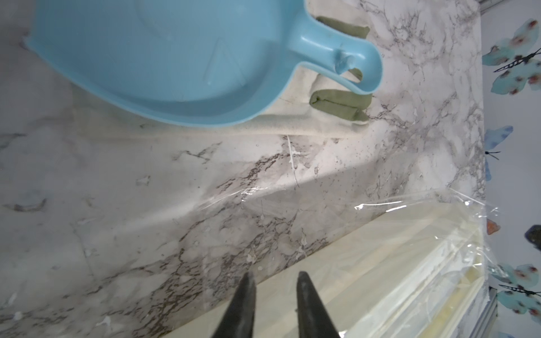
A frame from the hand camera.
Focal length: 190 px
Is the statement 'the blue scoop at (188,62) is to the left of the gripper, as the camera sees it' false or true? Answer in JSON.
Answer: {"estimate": "true"}
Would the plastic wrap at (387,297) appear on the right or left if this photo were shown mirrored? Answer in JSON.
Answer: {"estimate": "left"}
